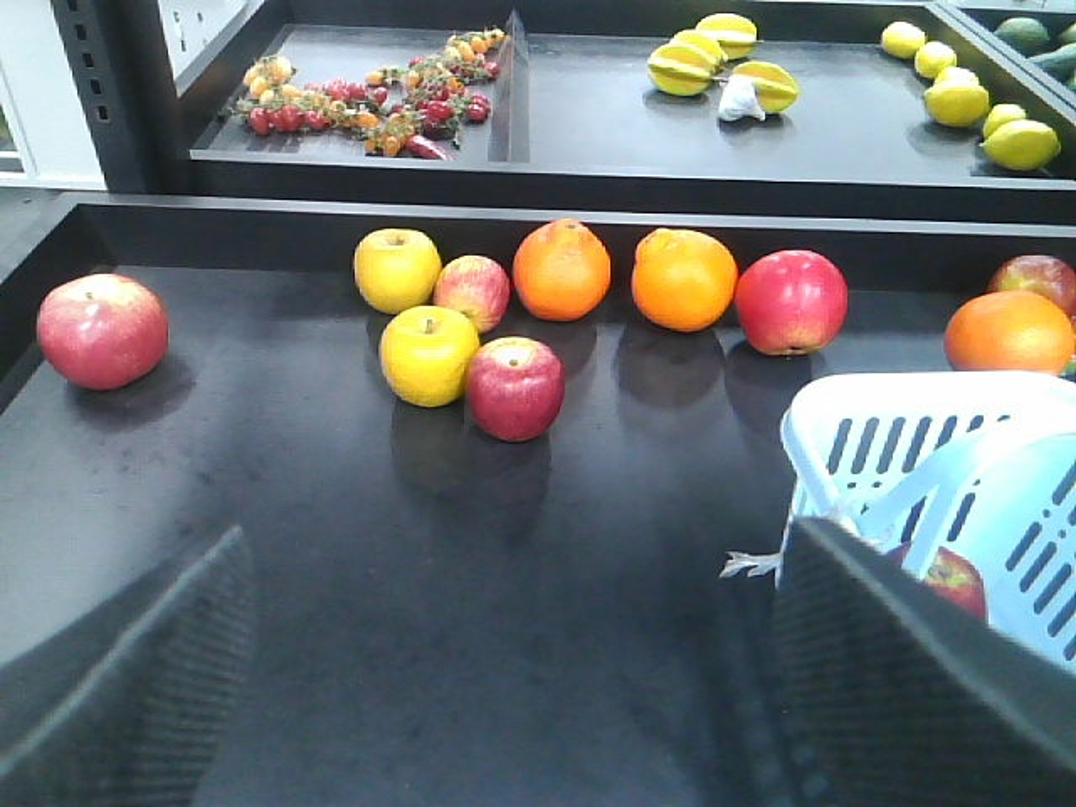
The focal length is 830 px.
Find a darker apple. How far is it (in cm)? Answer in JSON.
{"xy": [791, 298], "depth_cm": 69.4}
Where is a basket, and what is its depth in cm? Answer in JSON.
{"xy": [959, 461], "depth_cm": 34.1}
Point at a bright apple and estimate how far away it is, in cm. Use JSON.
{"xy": [103, 323], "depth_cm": 63.1}
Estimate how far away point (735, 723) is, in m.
0.469
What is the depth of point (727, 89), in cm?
115.9
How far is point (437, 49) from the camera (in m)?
1.363
